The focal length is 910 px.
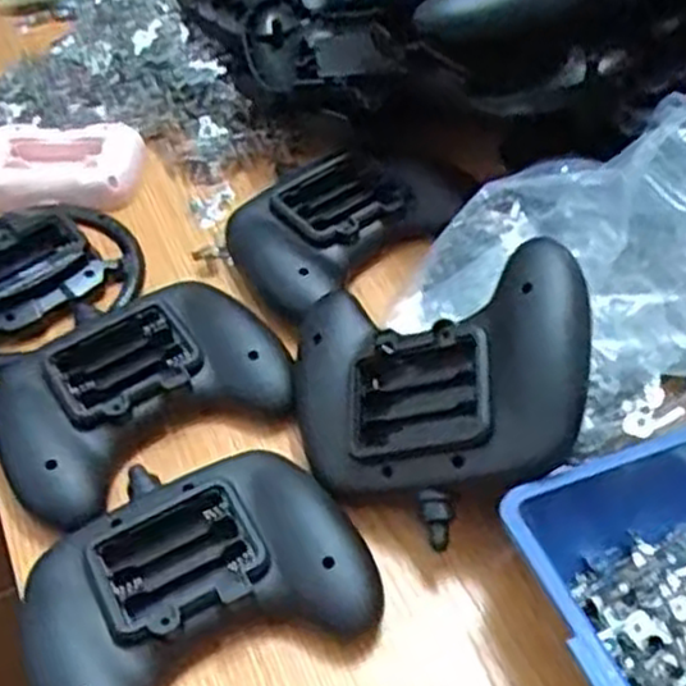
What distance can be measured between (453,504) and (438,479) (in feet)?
0.035

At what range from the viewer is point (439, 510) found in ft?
1.064

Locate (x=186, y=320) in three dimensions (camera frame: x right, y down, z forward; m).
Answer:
(-0.068, -0.010, 0.399)

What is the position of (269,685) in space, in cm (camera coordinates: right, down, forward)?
(-2.6, 12.1, 31.9)

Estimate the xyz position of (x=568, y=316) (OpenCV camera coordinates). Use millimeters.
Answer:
(78, -9, 314)

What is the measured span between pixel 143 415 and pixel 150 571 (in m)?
0.072

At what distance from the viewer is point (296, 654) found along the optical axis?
323 mm

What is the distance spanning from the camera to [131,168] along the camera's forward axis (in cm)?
47.7

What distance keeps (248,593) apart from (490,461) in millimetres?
96

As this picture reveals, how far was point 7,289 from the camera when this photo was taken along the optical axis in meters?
0.421

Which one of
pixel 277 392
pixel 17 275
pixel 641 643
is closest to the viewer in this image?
pixel 641 643

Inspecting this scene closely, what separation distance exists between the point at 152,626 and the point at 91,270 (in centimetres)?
19.0

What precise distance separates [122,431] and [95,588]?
74mm

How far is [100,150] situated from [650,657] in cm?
36.0

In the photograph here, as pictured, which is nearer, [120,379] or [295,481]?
[295,481]

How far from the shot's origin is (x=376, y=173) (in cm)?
45.0

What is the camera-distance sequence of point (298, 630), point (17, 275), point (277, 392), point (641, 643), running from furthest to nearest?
1. point (17, 275)
2. point (277, 392)
3. point (298, 630)
4. point (641, 643)

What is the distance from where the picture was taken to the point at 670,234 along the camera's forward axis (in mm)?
343

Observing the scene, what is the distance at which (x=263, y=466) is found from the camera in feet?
1.156

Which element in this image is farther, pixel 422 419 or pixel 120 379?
pixel 120 379

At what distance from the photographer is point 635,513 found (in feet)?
1.057

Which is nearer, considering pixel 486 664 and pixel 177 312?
pixel 486 664

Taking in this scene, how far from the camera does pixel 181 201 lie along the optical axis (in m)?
0.477
